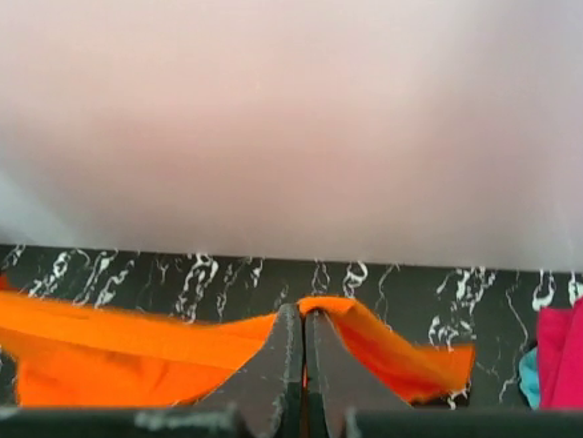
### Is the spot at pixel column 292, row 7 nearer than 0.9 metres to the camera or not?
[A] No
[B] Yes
B

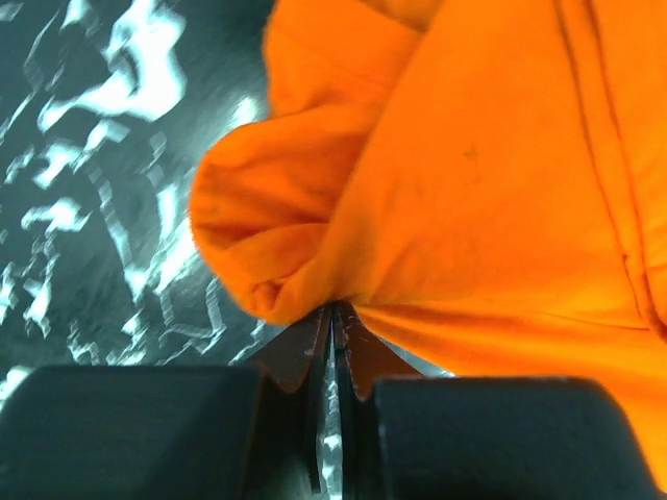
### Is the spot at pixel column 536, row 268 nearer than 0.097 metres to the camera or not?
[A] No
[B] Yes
A

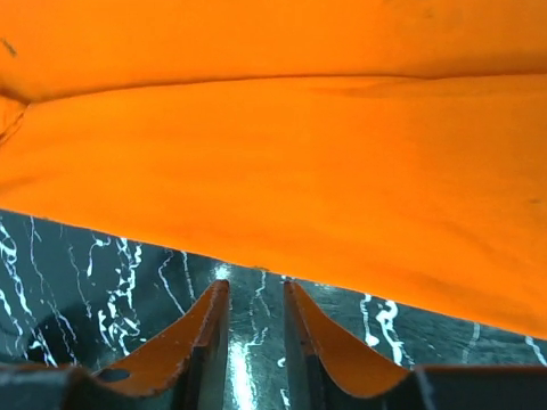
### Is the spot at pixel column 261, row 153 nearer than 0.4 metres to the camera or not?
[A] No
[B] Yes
B

